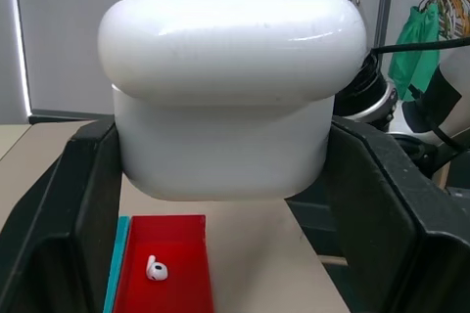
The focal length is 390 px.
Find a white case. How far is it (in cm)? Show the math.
Location: (225, 101)
Edge pixels: (114, 97), (333, 96)
Size in the image = sqrt((333 - 114)^2 + (97 - 96)^2) = 219 px
Physical size: about 4.7 cm
Distance = focal length * physical size / size in the image = 390 * 4.7 / 219 = 8.4 cm
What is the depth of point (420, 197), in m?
0.063
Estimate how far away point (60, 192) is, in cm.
6.6
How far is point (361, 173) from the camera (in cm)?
7.5
